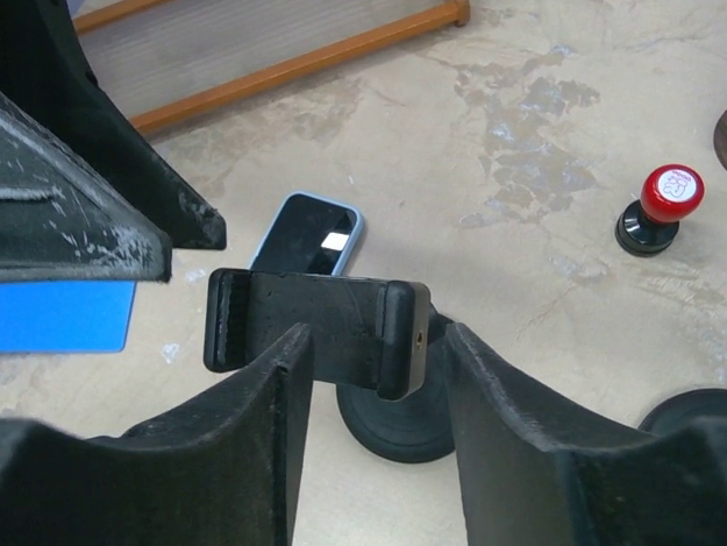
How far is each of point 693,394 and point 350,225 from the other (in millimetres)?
280

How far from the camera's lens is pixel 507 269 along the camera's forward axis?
393mm

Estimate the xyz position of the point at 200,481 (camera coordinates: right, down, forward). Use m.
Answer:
(-0.019, 0.024, 0.058)

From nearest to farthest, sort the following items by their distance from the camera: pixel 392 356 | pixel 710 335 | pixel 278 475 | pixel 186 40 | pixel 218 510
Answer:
pixel 218 510
pixel 278 475
pixel 392 356
pixel 710 335
pixel 186 40

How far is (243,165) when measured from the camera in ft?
1.586

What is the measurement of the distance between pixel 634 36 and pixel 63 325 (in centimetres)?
57.3

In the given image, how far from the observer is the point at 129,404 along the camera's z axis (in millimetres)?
423

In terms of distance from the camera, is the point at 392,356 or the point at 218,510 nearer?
the point at 218,510

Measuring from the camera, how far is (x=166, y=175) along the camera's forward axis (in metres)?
0.195

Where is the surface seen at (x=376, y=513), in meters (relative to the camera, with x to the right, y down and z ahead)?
(0.009, 0.170, 0.352)

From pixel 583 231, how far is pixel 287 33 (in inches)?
13.98

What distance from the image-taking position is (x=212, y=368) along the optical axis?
170 mm

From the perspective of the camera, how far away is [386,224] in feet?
1.411

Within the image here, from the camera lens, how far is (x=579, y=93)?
43.5 centimetres

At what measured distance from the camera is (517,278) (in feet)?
1.277

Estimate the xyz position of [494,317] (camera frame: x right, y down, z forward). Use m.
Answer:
(0.101, 0.034, 0.382)

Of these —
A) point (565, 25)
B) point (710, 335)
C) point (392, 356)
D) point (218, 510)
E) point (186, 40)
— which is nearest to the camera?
point (218, 510)

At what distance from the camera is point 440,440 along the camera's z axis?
0.350m

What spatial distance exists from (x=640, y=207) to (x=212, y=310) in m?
0.317

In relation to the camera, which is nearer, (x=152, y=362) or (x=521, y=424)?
(x=521, y=424)

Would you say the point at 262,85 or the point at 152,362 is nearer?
the point at 152,362

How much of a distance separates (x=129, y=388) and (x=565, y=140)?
1.387 ft

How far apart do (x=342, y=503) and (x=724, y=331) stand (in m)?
0.298
